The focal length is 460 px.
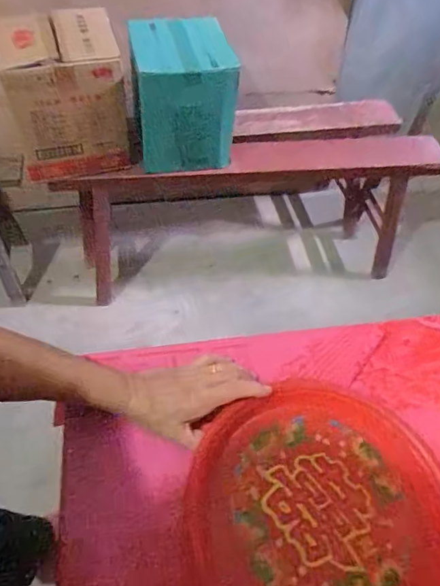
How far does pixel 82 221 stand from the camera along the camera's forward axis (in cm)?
205.6

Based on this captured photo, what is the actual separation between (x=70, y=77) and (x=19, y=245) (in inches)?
35.64

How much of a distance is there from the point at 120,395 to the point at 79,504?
105mm

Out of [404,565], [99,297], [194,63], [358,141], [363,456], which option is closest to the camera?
[404,565]

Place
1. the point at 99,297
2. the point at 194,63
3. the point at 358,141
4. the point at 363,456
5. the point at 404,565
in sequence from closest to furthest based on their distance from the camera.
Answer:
1. the point at 404,565
2. the point at 363,456
3. the point at 194,63
4. the point at 358,141
5. the point at 99,297

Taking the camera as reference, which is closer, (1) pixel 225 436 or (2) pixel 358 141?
(1) pixel 225 436

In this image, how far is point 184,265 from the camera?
2.010 metres

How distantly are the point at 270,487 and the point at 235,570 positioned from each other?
3.18 inches

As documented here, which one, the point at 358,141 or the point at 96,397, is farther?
the point at 358,141

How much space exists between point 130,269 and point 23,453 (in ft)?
2.775

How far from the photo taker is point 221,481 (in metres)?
0.482

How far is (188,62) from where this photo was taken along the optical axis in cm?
127.6

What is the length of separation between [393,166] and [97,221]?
48.62 inches

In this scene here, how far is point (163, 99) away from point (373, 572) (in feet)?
4.194

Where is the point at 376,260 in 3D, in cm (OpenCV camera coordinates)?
(67.6, -14.4, 200.9)

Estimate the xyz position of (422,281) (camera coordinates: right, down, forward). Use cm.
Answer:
(99.7, -6.4, 230.0)

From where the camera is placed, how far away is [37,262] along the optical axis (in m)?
1.939

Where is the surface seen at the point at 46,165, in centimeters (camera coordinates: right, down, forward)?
(-53.1, -39.1, 136.3)

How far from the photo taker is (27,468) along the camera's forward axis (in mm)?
1350

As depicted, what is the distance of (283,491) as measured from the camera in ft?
1.598

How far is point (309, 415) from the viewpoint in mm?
531

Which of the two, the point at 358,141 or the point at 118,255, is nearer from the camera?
the point at 358,141

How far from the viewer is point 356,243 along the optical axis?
2.087m
